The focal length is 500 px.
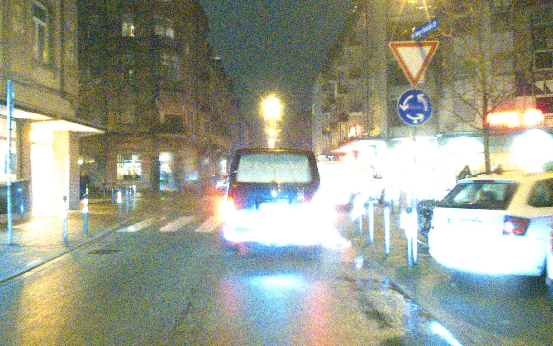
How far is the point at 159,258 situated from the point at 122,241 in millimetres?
2656

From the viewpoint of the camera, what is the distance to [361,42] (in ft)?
28.0

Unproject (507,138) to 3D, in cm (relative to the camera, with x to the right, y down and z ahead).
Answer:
(1506, -212, 3261)

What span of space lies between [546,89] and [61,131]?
2845 cm

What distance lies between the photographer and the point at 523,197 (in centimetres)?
623

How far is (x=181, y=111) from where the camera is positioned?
43046 millimetres

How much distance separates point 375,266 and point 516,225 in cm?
276

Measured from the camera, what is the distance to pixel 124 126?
41838 millimetres

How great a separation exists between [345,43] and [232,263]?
158 inches

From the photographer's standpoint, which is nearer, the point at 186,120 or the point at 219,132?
the point at 186,120

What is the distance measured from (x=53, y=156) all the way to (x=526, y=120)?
27971 mm

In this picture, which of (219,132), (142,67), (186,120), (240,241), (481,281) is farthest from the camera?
(219,132)

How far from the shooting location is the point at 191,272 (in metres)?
7.77

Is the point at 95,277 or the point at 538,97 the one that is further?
the point at 538,97

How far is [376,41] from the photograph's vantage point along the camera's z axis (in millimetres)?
8426

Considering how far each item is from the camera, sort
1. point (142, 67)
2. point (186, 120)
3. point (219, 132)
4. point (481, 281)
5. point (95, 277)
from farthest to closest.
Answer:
point (219, 132) > point (186, 120) > point (142, 67) > point (95, 277) > point (481, 281)

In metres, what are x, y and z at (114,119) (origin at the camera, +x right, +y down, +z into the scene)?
(-13.44, -4.22, 41.89)

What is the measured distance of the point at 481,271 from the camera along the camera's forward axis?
251 inches

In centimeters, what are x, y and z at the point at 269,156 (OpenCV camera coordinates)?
(-13, -28, 885)

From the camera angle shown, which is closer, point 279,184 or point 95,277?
point 95,277

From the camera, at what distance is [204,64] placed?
59869mm

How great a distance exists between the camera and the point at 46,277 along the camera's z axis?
732 cm

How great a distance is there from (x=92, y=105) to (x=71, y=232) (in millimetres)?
33681
